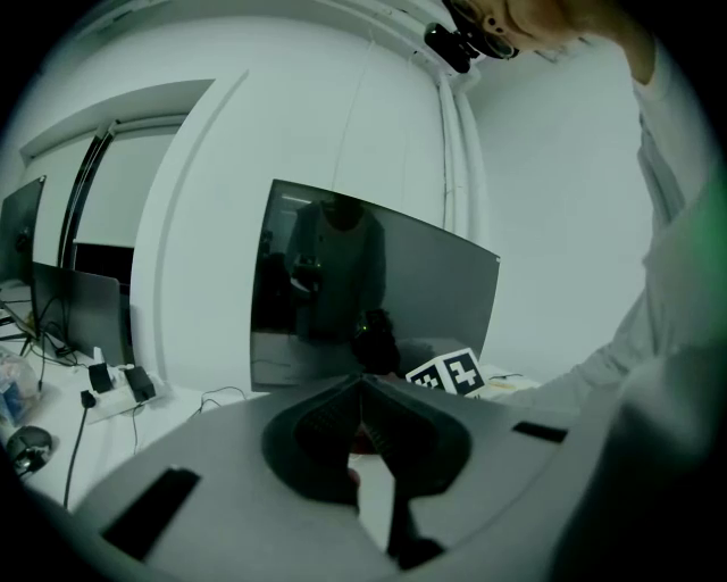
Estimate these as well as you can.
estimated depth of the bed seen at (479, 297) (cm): Not found
monitor position in the image: (375, 284)
